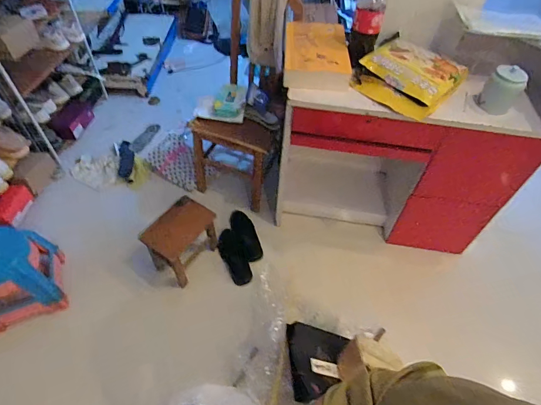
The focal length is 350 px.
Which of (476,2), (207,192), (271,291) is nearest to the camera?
(476,2)

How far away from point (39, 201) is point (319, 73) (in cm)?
164.3

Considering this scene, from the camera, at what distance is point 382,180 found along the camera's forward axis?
1745mm

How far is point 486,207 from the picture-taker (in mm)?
1447

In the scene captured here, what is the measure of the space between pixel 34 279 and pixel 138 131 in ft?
3.804

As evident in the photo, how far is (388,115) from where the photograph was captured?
1.134 metres

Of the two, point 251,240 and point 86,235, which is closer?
point 251,240

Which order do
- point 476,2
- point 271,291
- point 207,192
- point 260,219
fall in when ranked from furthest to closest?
point 207,192, point 260,219, point 271,291, point 476,2

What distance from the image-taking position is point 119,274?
1.984m

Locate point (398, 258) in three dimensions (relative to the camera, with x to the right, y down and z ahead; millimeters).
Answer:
(598, 259, 1647)

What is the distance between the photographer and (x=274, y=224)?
5.976ft

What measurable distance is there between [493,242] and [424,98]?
2.672 feet

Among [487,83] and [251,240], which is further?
[251,240]

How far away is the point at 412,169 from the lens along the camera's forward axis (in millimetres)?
1482

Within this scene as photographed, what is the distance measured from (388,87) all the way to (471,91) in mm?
308

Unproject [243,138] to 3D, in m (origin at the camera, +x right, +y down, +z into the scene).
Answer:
(-0.130, -0.313, 1.702)

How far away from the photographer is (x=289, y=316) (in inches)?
59.56

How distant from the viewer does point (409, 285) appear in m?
1.673

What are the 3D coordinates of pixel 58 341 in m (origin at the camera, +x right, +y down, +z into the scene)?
(-0.876, 0.573, 1.522)

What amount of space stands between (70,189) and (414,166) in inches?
71.12

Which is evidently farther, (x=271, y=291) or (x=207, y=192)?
(x=207, y=192)

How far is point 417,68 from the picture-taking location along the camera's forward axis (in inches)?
44.82

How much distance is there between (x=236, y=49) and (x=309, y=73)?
64.7 centimetres
